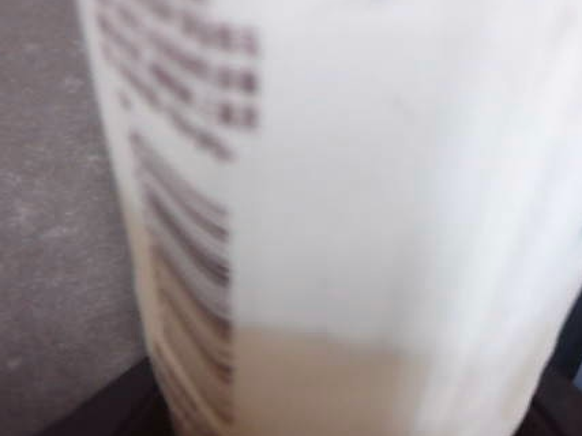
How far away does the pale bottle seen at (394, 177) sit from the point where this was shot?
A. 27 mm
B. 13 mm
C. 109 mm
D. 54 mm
D
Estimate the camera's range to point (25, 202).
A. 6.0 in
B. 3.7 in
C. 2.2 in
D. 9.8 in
D
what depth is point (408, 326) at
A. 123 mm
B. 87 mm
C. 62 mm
C
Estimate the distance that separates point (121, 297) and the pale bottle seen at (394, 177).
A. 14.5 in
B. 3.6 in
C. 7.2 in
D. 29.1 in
C
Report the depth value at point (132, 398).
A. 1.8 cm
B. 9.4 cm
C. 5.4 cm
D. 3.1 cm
B
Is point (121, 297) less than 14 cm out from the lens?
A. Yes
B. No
B
